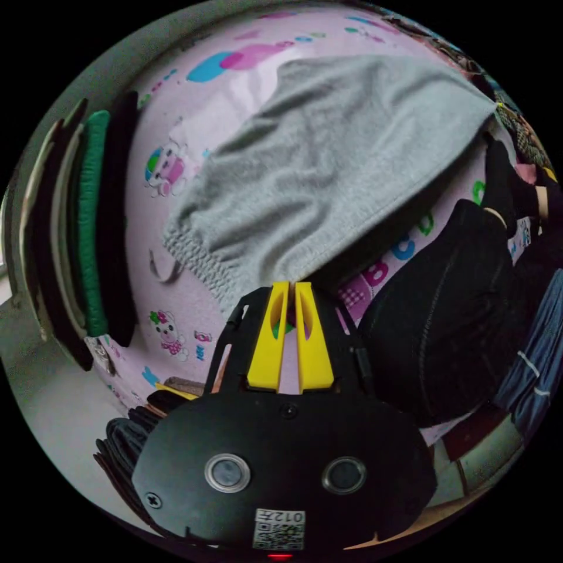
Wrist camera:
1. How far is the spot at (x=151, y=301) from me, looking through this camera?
Its depth is about 28 cm.
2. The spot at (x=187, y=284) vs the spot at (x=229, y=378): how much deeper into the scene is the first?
Approximately 19 cm.
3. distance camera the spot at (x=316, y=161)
Estimated at 17 cm.
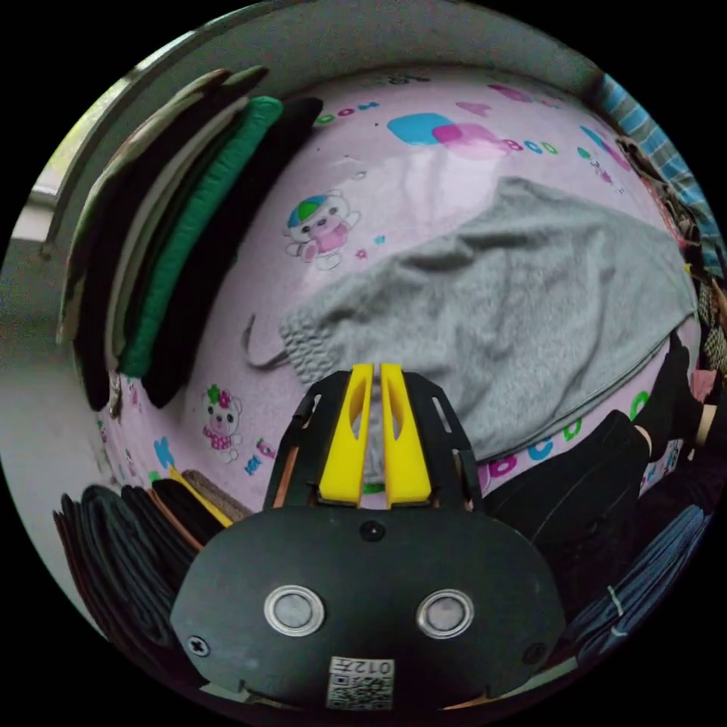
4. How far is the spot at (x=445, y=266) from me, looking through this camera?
Its depth is about 20 cm.
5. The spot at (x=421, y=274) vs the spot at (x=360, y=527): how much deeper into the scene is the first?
Approximately 16 cm.
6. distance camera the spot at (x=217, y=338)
Estimated at 28 cm.
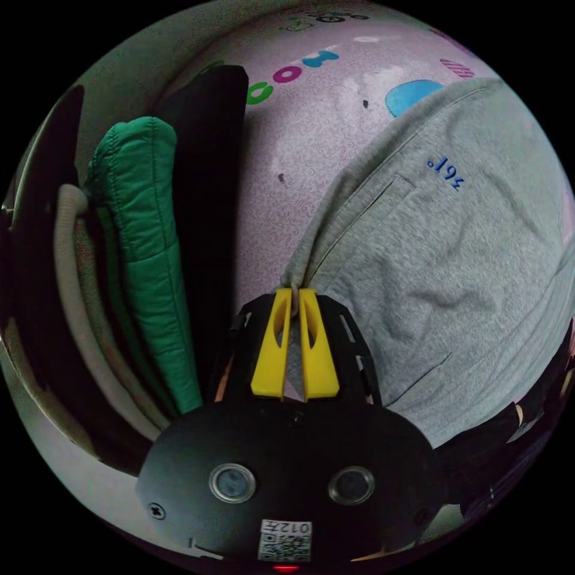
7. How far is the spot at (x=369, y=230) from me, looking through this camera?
Its depth is about 13 cm.
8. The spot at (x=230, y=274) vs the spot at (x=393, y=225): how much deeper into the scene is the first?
Approximately 9 cm.
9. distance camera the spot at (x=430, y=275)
Estimated at 11 cm.
